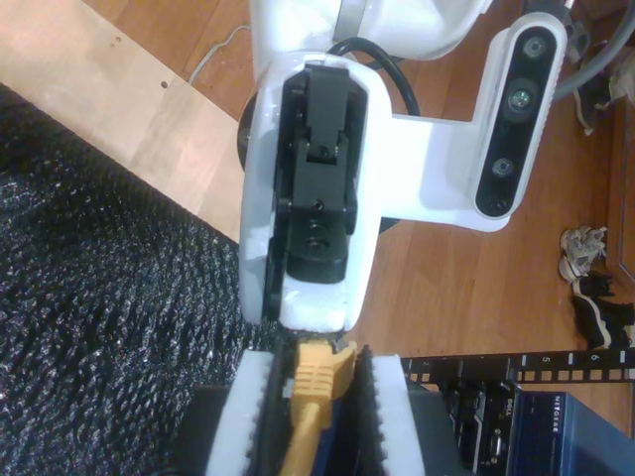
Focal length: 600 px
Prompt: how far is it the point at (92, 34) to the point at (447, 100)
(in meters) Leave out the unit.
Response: 2.217

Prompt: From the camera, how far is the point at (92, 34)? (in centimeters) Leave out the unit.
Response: 63.9

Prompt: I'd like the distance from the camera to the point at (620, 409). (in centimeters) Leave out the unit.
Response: 279.7

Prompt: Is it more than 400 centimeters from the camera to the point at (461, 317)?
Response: No.

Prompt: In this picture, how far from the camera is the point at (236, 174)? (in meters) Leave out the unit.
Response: 0.734

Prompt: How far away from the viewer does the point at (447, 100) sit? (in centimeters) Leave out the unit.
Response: 267.5

